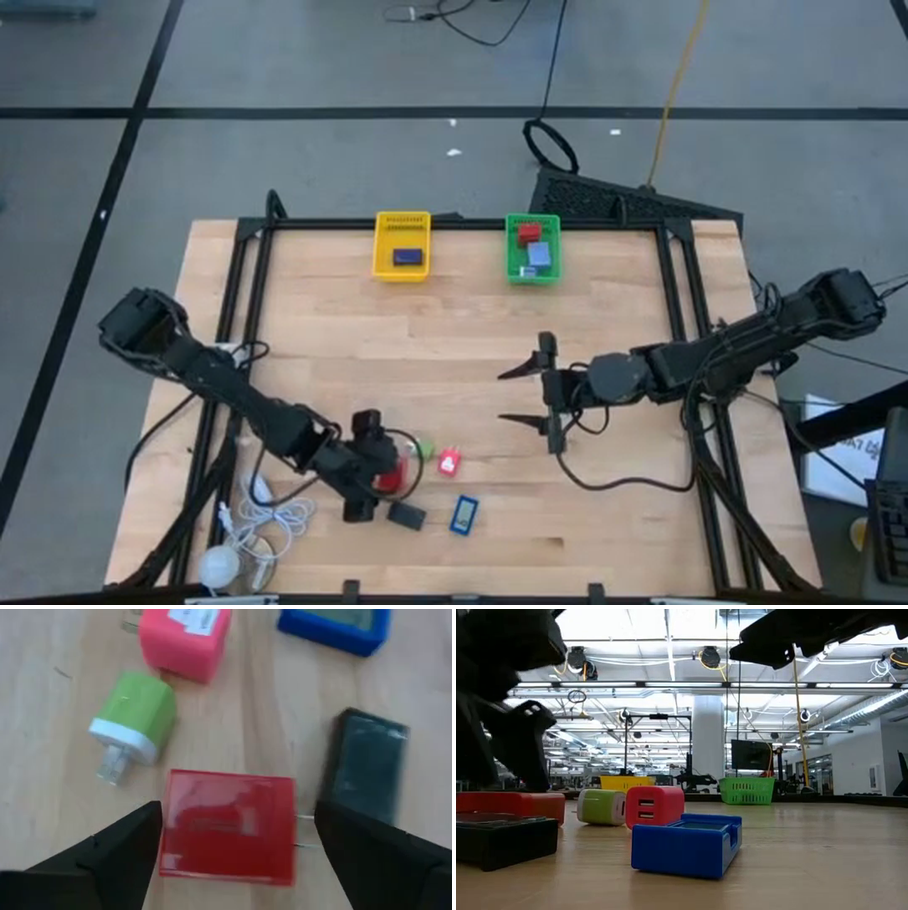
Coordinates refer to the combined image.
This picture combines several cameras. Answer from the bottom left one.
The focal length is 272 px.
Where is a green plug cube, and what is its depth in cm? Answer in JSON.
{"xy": [133, 715], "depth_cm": 12.3}
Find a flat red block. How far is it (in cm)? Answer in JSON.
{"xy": [228, 827], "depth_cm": 11.6}
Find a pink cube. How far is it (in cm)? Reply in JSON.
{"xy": [185, 639], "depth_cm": 12.9}
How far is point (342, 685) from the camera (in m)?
0.168
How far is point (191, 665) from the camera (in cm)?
14.2
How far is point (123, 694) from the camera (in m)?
0.127
